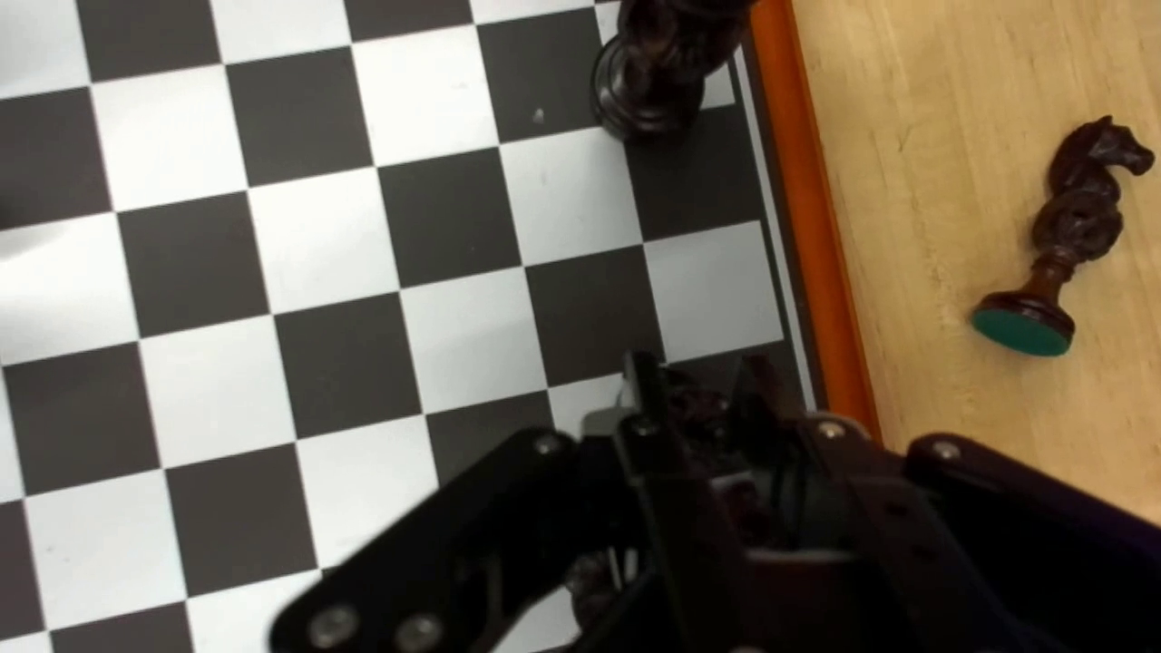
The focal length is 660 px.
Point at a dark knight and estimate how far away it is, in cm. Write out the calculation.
Location: (1080, 218)
Opposite edges: (1009, 349), (1127, 127)
Size in pixels = √((1127 - 1009)² + (349 - 127)²) = 251 px
True size ≈ 9.1 cm
Distance from the camera = focal length × true size / size in pixels = 660 × 9.1 / 251 = 23.9 cm
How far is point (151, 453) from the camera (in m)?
0.20
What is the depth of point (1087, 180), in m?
0.24
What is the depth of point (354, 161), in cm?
21.0
